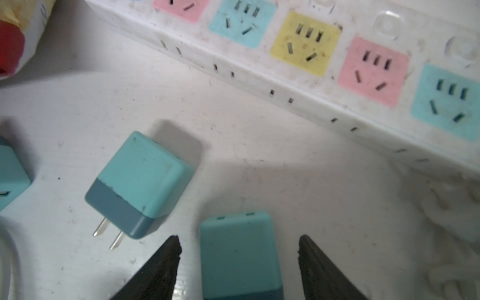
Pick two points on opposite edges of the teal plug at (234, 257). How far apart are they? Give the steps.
Real size: about 4.0 cm
Edge pixels: (200, 259), (277, 255)
Size in pixels = sqrt((277 - 200)^2 + (259 - 255)^2) = 77 px
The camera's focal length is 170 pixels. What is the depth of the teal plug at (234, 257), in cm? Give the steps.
Depth = focal length * real size / size in pixels = 170 * 4.0 / 77 = 8.8 cm
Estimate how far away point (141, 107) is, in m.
0.13
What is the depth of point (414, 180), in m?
0.11
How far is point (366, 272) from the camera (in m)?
0.10
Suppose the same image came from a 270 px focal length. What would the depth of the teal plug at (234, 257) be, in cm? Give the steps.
Depth = focal length * real size / size in pixels = 270 * 4.0 / 77 = 14.0 cm
